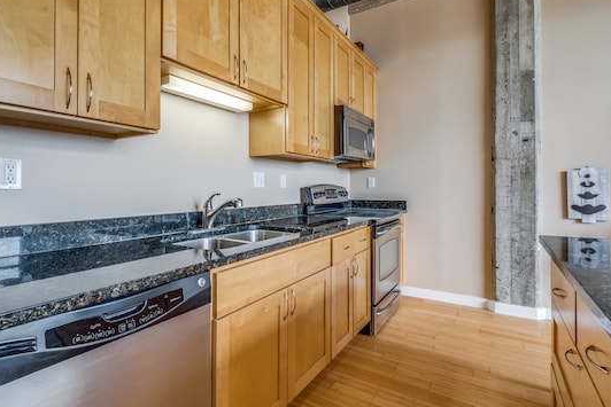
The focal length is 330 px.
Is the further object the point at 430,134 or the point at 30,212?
the point at 430,134

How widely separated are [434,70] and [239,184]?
2368 millimetres

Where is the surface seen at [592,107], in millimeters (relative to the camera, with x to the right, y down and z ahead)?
(2284, -776, 2724)

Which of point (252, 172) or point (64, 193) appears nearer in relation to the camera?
point (64, 193)

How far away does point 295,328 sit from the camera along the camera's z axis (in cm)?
162

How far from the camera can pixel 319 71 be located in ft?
7.95

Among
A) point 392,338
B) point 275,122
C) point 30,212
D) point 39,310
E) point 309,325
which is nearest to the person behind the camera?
point 39,310

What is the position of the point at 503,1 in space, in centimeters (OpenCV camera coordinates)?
(173, -178, 291)

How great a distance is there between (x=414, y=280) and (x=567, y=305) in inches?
91.1

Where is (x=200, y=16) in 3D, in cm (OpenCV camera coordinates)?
(-47, -84, 141)

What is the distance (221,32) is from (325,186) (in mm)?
1851

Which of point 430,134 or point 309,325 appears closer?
point 309,325

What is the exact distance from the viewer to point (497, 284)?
3040mm

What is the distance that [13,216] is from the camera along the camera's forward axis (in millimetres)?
1111

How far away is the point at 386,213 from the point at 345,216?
418 millimetres

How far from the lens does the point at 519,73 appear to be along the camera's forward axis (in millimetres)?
2882

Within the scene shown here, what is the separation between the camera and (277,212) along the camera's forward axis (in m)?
2.52

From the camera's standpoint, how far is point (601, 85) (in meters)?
2.69

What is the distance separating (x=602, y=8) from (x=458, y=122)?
1283 mm

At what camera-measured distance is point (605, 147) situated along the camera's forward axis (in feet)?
8.82

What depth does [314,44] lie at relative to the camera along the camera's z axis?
7.61 ft

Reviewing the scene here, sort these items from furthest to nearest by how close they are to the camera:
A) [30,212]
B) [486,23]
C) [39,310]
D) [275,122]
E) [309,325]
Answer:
[486,23]
[275,122]
[309,325]
[30,212]
[39,310]

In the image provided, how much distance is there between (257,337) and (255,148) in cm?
128
